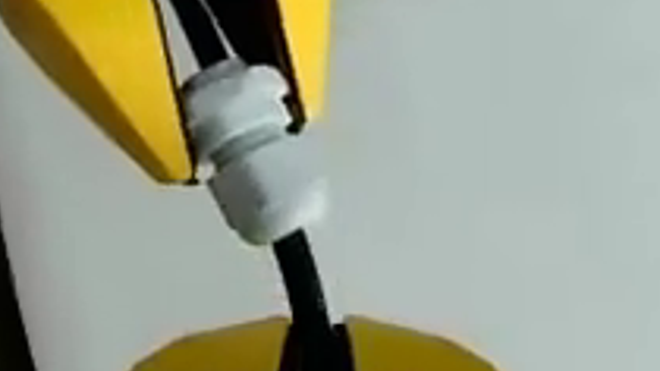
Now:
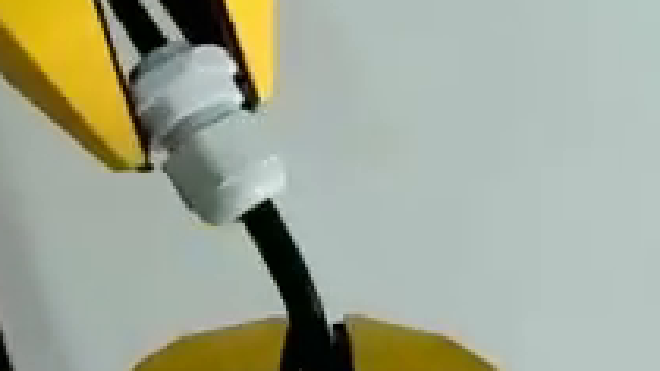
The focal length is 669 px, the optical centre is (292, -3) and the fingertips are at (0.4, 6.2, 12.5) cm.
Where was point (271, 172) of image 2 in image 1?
[313, 197]
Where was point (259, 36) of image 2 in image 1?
[312, 58]
